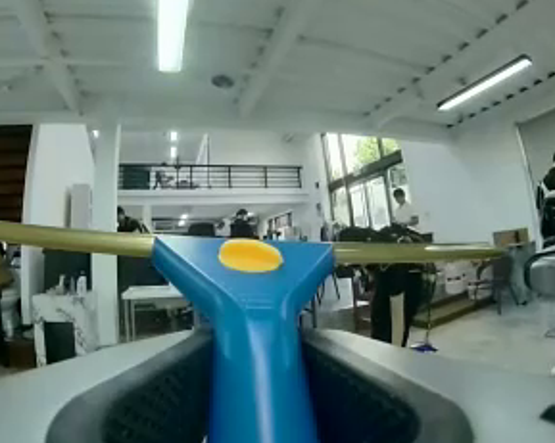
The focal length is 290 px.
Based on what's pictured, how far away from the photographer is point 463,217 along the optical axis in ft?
16.193

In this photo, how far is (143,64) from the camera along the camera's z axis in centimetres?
245.4

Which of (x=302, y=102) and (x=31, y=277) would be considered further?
(x=302, y=102)

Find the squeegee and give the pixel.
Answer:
[254,280]

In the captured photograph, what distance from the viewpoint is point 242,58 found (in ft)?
8.634

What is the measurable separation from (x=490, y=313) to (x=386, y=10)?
13.370 ft

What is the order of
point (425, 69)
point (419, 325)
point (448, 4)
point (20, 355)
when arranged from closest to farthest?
point (448, 4) → point (20, 355) → point (425, 69) → point (419, 325)

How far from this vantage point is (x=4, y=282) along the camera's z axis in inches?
100.59

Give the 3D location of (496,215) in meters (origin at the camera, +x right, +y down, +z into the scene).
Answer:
(3.768, -0.023, 4.442)

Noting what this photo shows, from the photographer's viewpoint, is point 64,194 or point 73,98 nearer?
point 73,98

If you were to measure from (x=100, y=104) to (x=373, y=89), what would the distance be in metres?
3.413

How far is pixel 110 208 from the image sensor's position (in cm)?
289.2

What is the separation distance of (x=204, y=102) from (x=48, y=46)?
1.963m

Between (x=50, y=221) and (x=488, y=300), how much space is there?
21.144 ft

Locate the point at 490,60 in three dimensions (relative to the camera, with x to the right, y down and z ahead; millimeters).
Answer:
(2629, -1872, 2806)

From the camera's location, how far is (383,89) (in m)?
3.494

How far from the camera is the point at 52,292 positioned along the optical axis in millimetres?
2311

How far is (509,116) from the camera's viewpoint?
399.3cm
